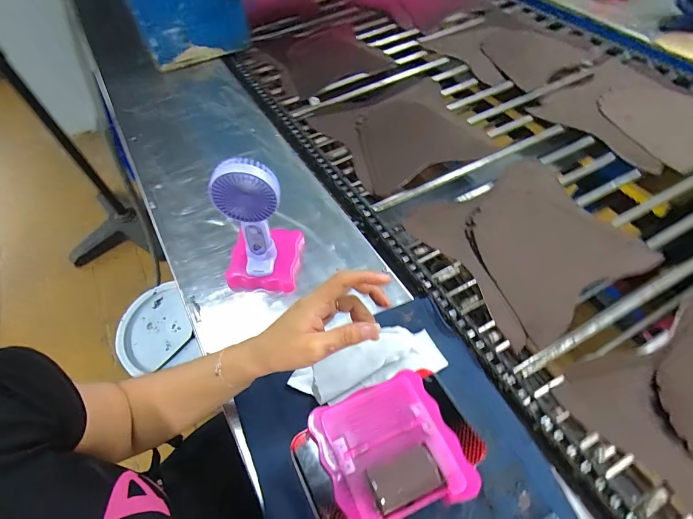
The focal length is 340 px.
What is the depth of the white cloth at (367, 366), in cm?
43.2
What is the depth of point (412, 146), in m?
0.699
